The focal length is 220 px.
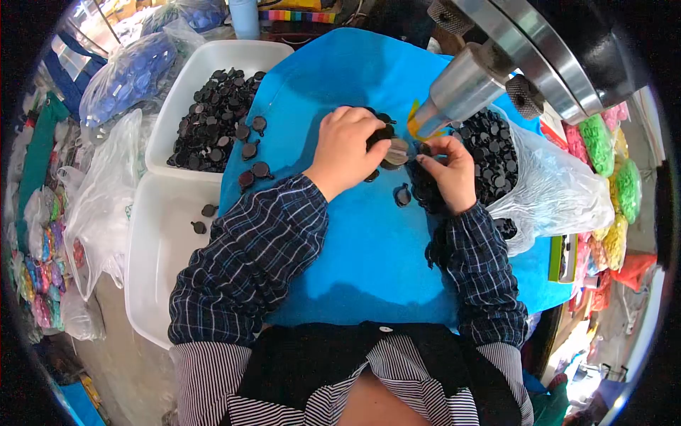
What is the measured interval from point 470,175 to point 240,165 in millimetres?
339

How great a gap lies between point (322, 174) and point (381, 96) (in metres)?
0.193

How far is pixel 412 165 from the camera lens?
1.120ft

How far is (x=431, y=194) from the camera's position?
343 mm

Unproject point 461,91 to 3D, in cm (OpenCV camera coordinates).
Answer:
(10.4, -10.5, 14.1)

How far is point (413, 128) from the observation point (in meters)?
0.228

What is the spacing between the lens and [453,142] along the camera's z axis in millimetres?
270

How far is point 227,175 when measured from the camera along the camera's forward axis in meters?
0.304

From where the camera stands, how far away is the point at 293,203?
24.0 cm

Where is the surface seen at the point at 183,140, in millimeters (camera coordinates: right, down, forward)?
(-318, -155, 341)

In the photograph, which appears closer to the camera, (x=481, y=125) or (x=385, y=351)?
(x=385, y=351)

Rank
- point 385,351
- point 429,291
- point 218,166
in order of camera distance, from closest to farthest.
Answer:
1. point 385,351
2. point 429,291
3. point 218,166

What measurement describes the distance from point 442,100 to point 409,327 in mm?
293

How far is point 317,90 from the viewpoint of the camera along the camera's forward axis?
317 mm

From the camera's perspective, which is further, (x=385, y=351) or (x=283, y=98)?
(x=283, y=98)

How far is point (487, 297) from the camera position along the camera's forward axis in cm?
25.5

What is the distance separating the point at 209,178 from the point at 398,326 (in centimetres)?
40.7

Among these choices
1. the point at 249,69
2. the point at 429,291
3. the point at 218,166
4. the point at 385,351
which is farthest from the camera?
the point at 249,69

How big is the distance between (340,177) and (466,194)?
0.178 m

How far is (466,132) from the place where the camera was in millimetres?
363

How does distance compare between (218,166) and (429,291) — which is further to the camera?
(218,166)

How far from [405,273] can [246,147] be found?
31.3 centimetres

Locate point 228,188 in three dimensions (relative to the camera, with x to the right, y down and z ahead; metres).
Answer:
(-0.167, -0.041, 0.299)
